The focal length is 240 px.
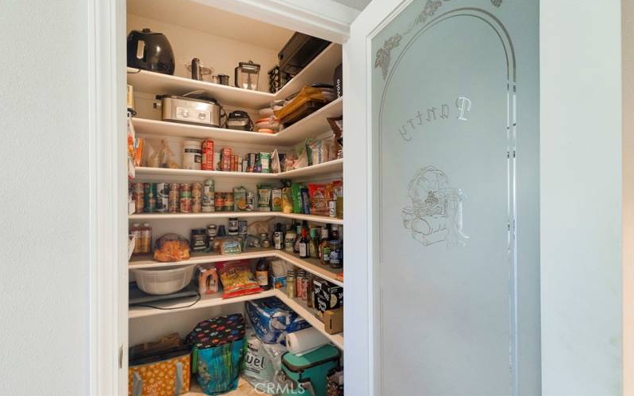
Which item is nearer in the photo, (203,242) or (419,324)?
(419,324)

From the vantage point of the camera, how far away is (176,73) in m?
1.91

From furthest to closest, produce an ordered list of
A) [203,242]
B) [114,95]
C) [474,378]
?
[203,242] > [114,95] > [474,378]

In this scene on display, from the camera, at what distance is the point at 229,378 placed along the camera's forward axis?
174cm

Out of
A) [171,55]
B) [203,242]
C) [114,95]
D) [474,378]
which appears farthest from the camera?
[203,242]

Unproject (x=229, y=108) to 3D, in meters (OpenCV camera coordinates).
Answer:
(-0.76, -0.79, 2.13)

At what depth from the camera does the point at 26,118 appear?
57 cm

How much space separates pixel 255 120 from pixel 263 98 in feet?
0.96

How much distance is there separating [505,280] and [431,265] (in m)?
0.17

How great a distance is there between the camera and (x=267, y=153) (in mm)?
2078

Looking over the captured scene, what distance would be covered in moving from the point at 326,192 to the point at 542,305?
1.23 meters

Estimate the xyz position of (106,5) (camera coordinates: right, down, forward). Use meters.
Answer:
(-0.56, -0.52, 0.65)

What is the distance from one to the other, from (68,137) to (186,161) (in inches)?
50.3

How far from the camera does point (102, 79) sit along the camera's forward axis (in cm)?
64

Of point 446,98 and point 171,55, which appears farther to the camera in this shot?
point 171,55

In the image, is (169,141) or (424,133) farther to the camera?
(169,141)

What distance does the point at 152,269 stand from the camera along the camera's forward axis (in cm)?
174

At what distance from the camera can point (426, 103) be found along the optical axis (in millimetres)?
671

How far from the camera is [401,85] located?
0.76m

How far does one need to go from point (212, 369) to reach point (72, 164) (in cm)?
167

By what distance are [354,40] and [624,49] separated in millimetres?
832

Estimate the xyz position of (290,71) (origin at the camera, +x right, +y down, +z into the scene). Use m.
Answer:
(-0.19, -0.90, 1.72)

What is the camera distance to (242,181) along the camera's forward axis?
2.19 meters
